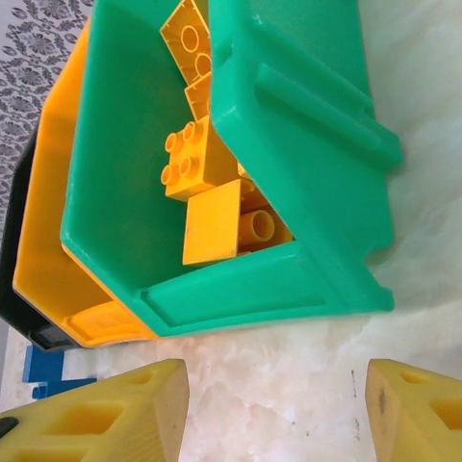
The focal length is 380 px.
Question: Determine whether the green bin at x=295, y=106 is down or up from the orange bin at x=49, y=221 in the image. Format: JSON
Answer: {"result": "up"}

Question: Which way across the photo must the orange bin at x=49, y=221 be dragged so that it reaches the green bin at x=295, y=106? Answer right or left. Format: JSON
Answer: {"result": "right"}

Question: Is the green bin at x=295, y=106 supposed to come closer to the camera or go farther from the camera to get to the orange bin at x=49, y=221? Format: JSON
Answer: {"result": "farther"}

